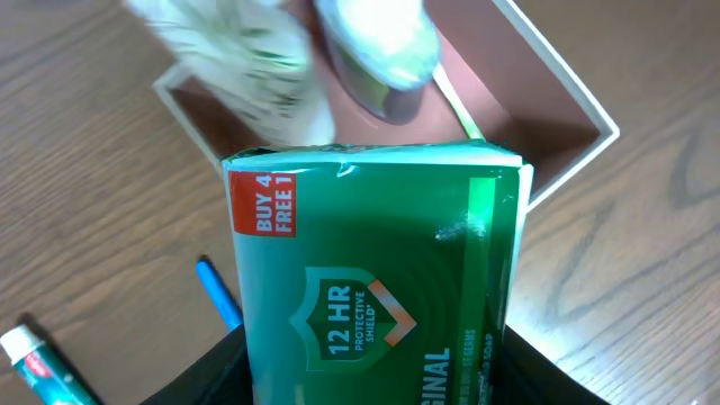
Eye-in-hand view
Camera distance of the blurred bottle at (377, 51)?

It's roughly 19.3 cm from the lens.

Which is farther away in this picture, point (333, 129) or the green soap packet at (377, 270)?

I'd go with point (333, 129).

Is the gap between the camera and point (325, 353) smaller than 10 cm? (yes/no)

yes

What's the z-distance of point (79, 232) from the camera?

It's roughly 30.3 cm from the lens.

